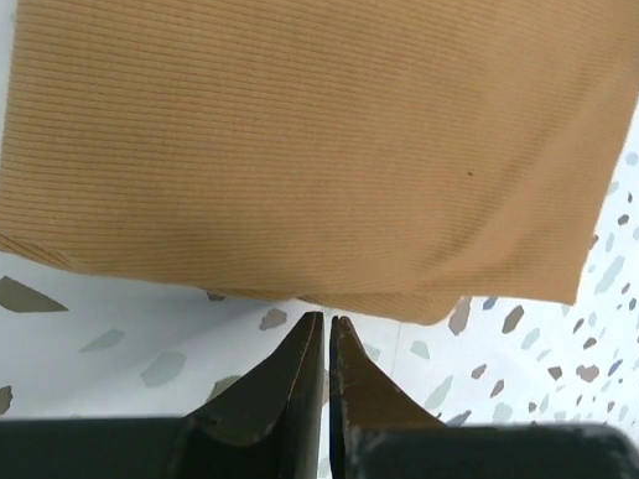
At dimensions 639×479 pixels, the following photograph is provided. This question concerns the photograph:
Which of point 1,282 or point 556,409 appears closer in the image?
point 1,282

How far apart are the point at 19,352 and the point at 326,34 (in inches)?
4.60

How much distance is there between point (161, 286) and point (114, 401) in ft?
0.128

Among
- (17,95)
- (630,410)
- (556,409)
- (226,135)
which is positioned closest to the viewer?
(17,95)

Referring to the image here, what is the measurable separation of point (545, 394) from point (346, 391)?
0.240 meters

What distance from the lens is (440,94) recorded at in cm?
15.1

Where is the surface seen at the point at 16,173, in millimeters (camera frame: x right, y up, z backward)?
(-68, 15, -112)

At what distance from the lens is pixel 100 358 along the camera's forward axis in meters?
0.142

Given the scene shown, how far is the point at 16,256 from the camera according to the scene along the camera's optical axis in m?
0.123

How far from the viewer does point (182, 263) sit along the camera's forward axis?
13.8cm

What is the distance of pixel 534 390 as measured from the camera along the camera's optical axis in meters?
0.269

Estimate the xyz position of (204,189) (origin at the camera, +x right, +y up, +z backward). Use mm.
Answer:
(-31, 13, -132)

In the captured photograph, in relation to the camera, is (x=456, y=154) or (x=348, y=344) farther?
(x=456, y=154)

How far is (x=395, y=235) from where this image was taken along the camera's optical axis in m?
0.161

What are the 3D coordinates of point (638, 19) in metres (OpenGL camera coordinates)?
(0.123, 0.085, -0.177)

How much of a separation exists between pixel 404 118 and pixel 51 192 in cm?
9.8

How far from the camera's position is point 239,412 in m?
0.077

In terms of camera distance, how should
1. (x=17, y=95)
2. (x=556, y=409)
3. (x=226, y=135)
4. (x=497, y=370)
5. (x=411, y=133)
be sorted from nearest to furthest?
1. (x=17, y=95)
2. (x=226, y=135)
3. (x=411, y=133)
4. (x=497, y=370)
5. (x=556, y=409)

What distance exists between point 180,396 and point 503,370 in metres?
0.167

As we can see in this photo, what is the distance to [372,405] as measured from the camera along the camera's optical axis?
3.13 inches

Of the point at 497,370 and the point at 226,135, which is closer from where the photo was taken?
the point at 226,135

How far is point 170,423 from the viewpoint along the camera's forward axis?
1.36 inches

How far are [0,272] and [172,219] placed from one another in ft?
0.138
